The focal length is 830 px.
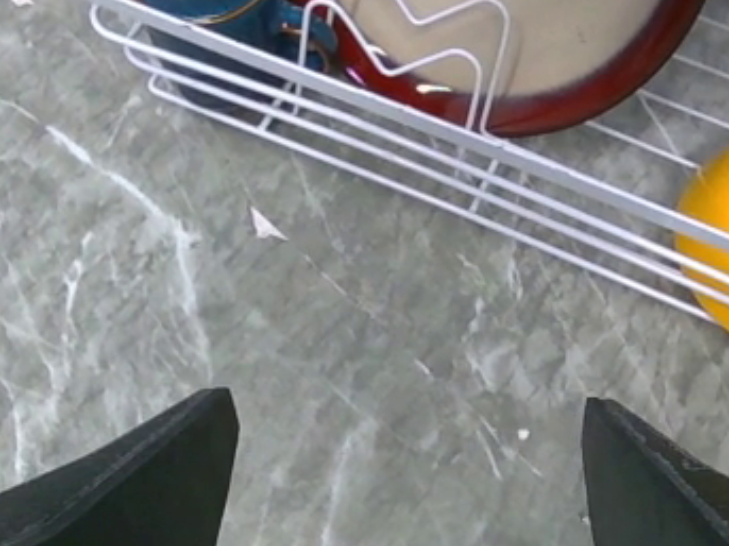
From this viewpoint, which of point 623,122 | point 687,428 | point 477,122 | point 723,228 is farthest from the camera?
point 623,122

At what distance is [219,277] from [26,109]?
14.1 centimetres

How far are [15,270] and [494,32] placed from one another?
0.832ft

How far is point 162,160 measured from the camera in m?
0.435

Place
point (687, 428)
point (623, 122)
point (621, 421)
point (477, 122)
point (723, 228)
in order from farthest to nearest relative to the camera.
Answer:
point (623, 122), point (477, 122), point (687, 428), point (723, 228), point (621, 421)

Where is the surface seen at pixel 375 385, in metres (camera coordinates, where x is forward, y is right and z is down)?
(0.386, 0.005, 0.053)

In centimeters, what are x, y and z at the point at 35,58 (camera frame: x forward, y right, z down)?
(46.1, -17.3, -11.3)

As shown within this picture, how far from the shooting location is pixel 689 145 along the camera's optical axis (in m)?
0.429

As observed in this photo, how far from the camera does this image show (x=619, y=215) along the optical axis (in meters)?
0.415

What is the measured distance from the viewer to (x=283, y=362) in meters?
0.392

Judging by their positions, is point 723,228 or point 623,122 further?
point 623,122

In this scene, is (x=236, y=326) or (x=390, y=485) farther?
(x=236, y=326)

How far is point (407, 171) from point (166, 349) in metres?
0.148

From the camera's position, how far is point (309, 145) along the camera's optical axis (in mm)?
436

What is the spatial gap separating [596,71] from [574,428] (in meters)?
0.163

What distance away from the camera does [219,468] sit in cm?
14.3

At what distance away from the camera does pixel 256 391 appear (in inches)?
15.25

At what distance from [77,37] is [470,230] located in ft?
0.776

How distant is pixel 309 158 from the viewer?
1.421 feet

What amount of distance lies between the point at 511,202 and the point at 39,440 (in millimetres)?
249

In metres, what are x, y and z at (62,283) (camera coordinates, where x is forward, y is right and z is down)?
(0.411, -0.143, 0.006)

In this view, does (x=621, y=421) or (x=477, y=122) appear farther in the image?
(x=477, y=122)

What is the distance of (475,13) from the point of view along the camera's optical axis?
1.255ft
